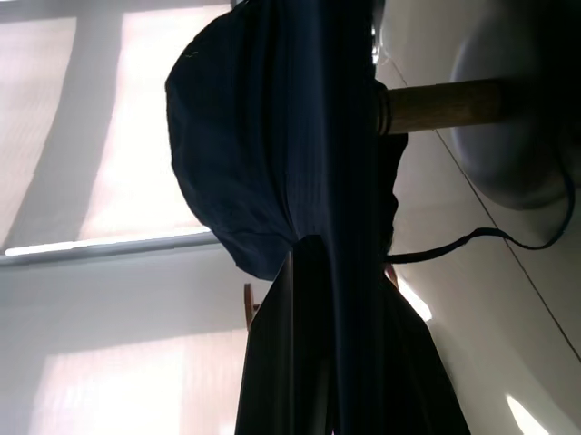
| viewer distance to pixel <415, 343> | 0.068 metres |
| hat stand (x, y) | <472, 104> |
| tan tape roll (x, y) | not visible |
